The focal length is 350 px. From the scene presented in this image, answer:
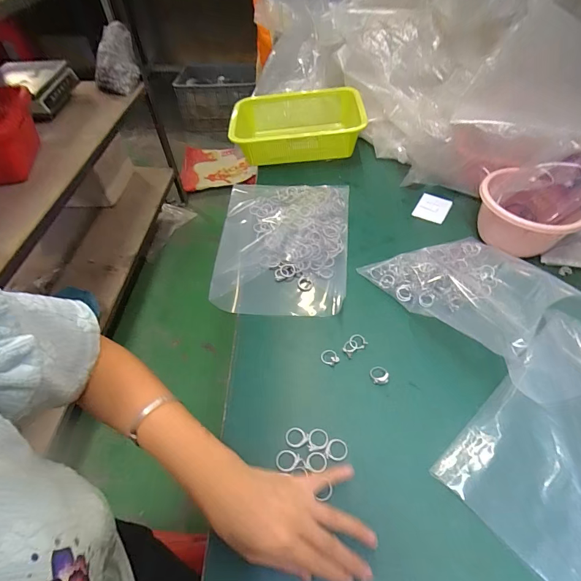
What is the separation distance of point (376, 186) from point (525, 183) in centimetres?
25.0

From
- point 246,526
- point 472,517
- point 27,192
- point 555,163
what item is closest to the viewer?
point 246,526

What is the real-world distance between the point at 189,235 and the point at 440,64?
4.361 ft

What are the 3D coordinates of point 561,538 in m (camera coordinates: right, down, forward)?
(0.251, 0.230, 0.321)

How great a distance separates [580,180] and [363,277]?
324 mm

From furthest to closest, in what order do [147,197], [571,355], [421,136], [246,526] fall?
[147,197] > [421,136] > [571,355] > [246,526]

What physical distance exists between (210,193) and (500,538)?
178.3cm

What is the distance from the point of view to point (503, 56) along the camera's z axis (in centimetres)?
54.0

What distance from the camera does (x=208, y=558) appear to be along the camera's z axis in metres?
0.32

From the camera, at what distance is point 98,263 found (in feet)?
4.50

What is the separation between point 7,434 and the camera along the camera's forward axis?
0.750 feet

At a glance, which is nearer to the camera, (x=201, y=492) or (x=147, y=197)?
(x=201, y=492)

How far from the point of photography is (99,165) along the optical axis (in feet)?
5.00

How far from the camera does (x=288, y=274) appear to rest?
1.760 feet

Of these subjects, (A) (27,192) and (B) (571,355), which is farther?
(A) (27,192)

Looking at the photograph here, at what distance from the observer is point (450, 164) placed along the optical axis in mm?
609

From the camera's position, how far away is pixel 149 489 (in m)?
0.91

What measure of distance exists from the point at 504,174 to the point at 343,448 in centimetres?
48.0

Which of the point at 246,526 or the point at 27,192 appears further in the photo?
the point at 27,192

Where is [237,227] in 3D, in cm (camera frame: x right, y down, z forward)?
(-9.1, -10.9, 59.6)

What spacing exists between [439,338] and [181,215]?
5.337ft

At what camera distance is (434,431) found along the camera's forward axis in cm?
38.4

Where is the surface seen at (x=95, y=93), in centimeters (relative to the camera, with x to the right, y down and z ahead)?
(-82.9, -83.9, 147.8)
